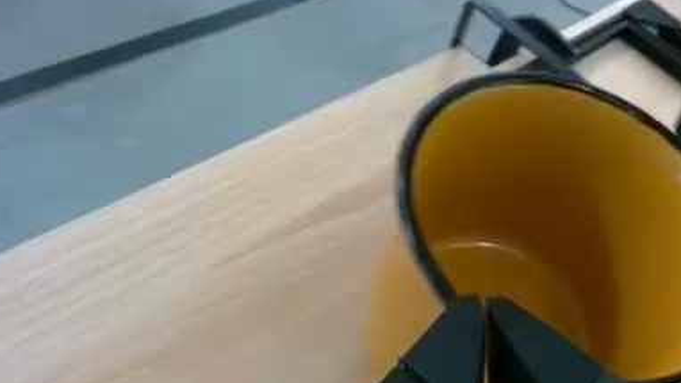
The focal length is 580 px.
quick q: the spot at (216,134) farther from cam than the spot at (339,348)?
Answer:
yep
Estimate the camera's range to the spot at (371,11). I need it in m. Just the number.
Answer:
2.08
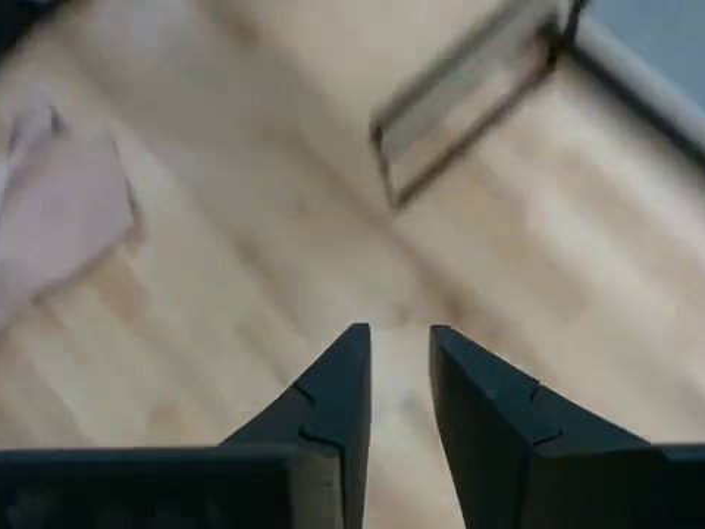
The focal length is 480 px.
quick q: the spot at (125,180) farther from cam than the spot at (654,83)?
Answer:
yep
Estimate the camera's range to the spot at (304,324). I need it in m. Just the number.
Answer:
0.45
